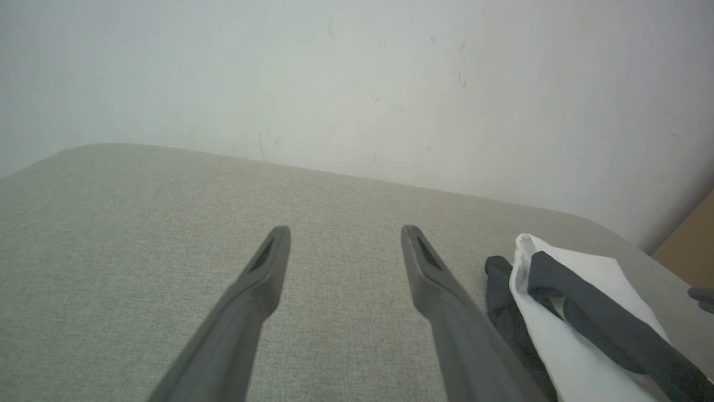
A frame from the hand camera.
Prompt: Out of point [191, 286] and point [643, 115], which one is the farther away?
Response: Point [643, 115].

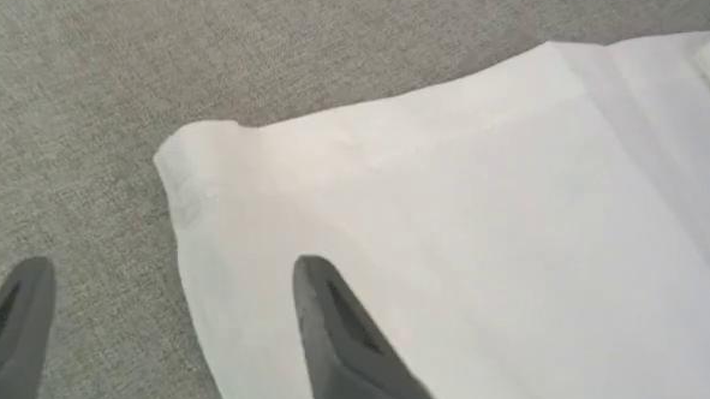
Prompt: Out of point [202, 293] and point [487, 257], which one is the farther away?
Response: Point [487, 257].

